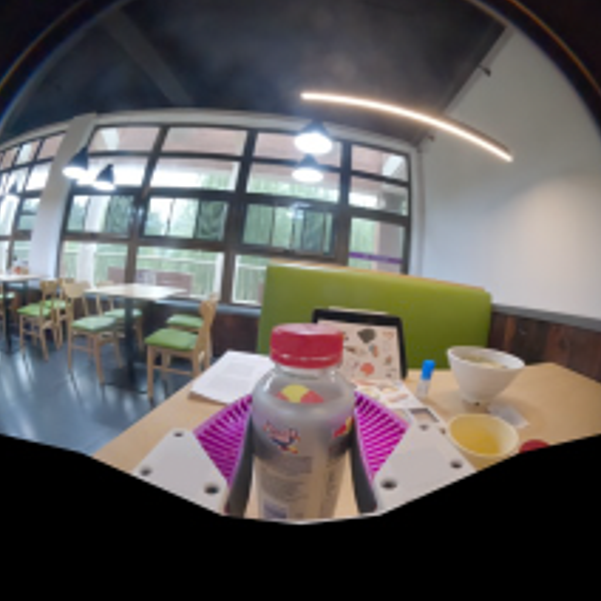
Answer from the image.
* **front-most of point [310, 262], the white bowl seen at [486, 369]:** white bowl seen at [486, 369]
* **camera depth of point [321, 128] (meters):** 1.68
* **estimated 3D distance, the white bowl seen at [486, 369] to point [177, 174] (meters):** 3.46
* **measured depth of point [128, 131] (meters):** 2.20
